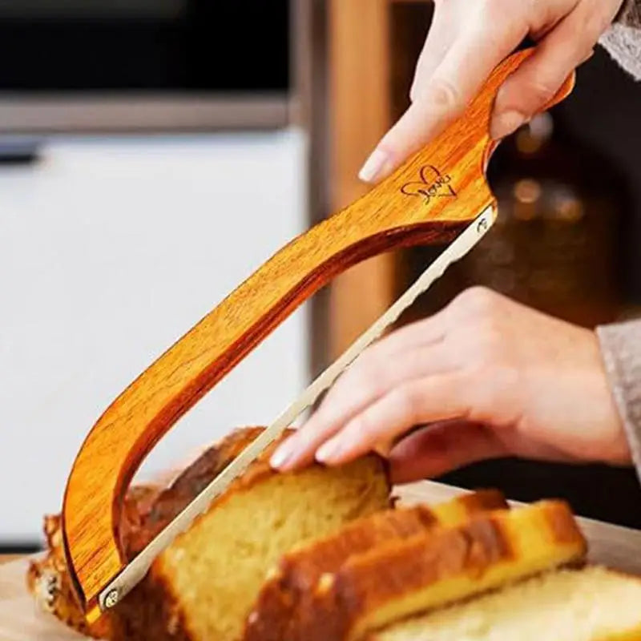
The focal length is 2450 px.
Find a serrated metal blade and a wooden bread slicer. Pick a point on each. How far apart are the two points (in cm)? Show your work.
Serrated metal blade: pixel (294, 410), depth ≈ 114.3 cm
Wooden bread slicer: pixel (251, 314), depth ≈ 115.0 cm
Gap across the image ≈ 4.9 cm
Depth gap = 115.0 - 114.3 = 0.7 cm
Straight-line distance = √(gap across the image² + depth gap²) = √(4.9² + 0.7²) = 4.9 cm
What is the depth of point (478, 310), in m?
1.387
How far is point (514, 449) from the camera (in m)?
1.394
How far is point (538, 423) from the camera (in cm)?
135.3
